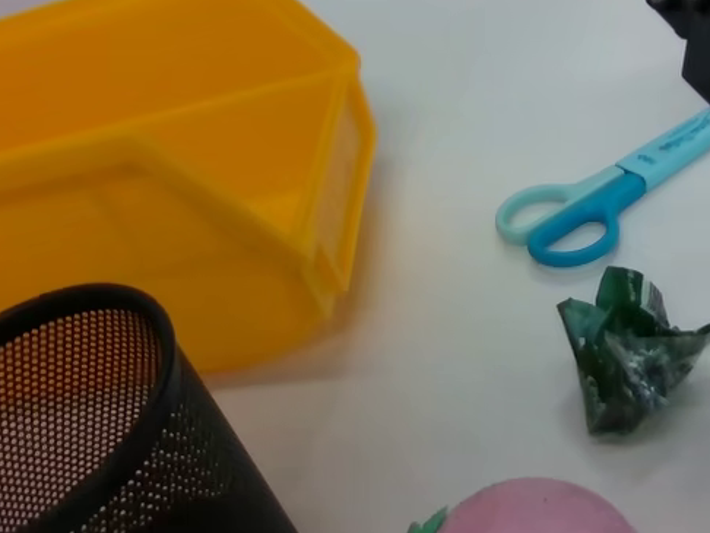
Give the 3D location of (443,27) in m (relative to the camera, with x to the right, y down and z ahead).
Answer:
(0.052, -0.140, 0.520)

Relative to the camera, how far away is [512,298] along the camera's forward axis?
332 mm

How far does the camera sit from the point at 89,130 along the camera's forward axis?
1.394ft

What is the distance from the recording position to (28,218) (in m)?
0.299

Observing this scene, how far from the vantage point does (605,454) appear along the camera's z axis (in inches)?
10.62

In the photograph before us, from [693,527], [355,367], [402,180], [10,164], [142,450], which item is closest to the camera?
[142,450]

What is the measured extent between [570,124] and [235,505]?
0.251 m

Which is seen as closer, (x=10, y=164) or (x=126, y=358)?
(x=126, y=358)

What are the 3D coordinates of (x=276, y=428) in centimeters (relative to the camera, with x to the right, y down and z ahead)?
(-2.8, 5.9, 32.3)

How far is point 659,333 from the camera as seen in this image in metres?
0.269

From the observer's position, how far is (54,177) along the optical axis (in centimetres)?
28.3

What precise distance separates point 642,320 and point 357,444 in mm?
102

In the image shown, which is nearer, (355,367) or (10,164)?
(10,164)

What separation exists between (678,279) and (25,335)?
0.214 meters

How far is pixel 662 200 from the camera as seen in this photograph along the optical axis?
34.5 centimetres

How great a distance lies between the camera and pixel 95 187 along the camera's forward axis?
0.286 m

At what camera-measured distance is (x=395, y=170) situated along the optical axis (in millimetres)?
425

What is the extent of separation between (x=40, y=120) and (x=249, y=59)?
0.367 ft

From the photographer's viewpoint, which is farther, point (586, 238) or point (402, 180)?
point (402, 180)

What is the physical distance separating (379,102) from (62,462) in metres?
0.285

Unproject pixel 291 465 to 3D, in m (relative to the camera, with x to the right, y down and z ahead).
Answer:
(-0.022, 0.068, 0.307)

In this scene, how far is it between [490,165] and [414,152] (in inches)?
1.76

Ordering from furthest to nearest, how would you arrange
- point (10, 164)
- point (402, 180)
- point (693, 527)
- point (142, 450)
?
point (402, 180) > point (10, 164) > point (693, 527) > point (142, 450)
